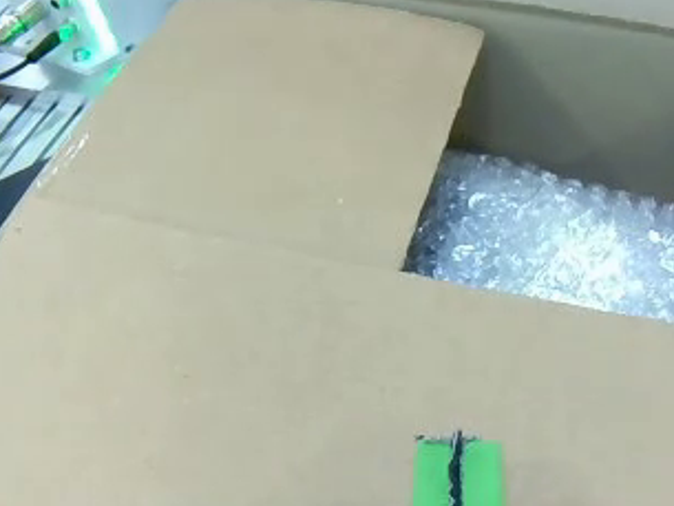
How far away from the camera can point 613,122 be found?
295mm

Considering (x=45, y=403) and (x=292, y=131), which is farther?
(x=292, y=131)

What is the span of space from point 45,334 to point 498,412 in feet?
0.384

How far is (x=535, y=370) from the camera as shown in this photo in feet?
0.587

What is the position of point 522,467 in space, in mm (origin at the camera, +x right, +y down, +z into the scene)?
(39, 46, 163)

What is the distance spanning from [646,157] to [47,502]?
0.247m

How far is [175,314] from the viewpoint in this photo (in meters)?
0.202

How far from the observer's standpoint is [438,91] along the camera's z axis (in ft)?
0.829

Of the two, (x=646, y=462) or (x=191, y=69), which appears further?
(x=191, y=69)

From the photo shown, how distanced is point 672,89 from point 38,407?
0.781 feet

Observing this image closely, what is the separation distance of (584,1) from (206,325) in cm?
17.5

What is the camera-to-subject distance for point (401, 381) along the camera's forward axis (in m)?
0.182

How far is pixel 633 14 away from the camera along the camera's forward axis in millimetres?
264

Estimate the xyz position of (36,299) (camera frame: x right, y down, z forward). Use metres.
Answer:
(-0.083, 0.012, 0.210)

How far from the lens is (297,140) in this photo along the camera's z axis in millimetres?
243

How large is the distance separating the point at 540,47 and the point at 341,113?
3.46 inches

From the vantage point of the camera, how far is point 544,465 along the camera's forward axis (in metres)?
0.163

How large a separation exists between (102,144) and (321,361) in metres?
0.115

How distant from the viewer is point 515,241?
0.786 feet

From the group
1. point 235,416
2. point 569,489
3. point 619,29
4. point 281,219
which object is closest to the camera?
point 569,489

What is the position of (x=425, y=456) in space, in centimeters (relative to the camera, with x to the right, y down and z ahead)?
(1.4, 3.4, 12.9)

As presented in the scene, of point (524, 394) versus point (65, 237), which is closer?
point (524, 394)

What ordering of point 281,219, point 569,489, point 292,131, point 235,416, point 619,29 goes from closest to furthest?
1. point 569,489
2. point 235,416
3. point 281,219
4. point 292,131
5. point 619,29
